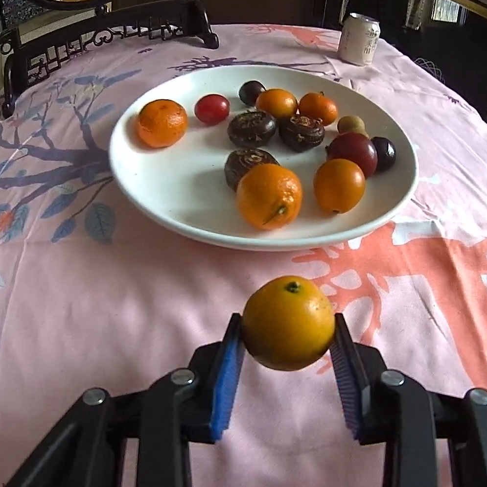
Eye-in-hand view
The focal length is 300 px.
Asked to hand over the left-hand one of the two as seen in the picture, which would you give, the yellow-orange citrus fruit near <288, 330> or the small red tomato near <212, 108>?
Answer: the small red tomato
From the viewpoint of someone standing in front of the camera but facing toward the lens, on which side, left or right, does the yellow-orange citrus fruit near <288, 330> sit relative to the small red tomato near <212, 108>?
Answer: left
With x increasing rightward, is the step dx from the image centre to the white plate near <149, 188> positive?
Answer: no
